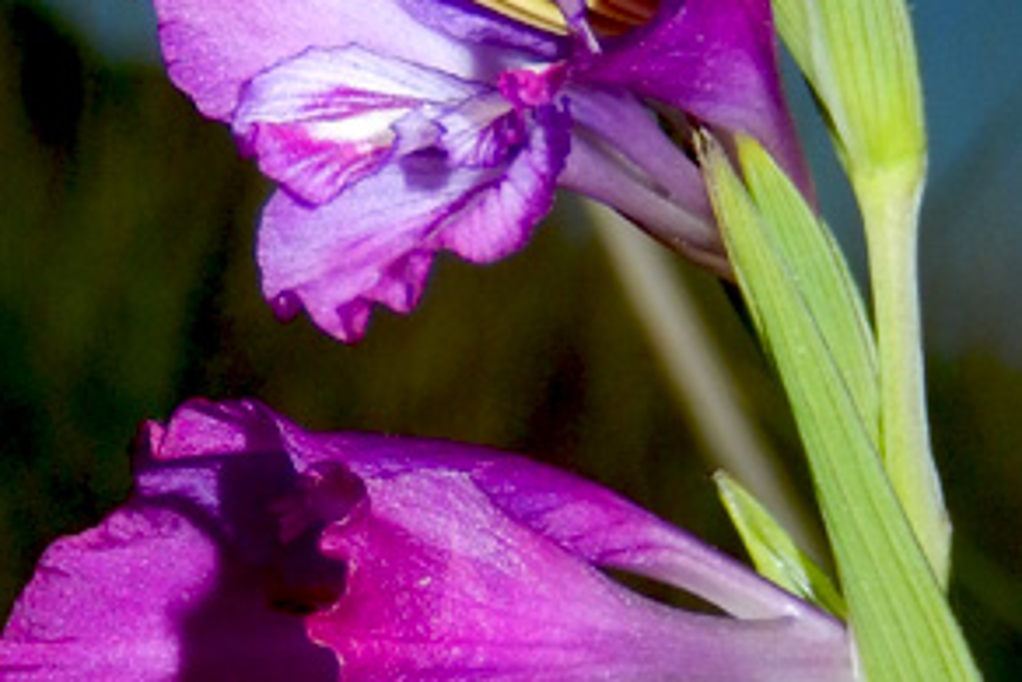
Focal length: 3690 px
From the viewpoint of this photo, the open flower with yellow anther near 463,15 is 20 centimetres away.
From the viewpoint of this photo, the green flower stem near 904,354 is 18 centimetres away.
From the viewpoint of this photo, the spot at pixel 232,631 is 20 centimetres away.
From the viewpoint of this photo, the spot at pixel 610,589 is 19 centimetres away.
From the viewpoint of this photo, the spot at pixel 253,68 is 20 centimetres away.
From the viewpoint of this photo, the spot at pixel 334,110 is 20 centimetres away.
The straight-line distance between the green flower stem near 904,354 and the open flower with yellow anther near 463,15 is 3 centimetres.
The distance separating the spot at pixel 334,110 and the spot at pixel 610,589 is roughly 3 centimetres.
